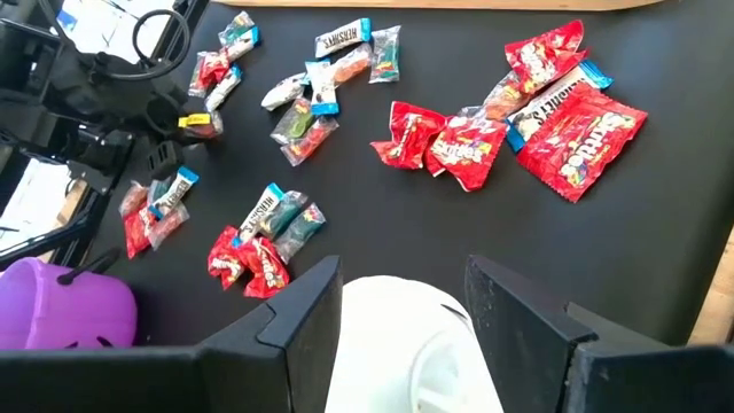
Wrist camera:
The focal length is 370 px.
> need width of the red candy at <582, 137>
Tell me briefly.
I'd estimate 0.082 meters.
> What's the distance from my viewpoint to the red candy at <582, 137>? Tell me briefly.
0.298 meters.
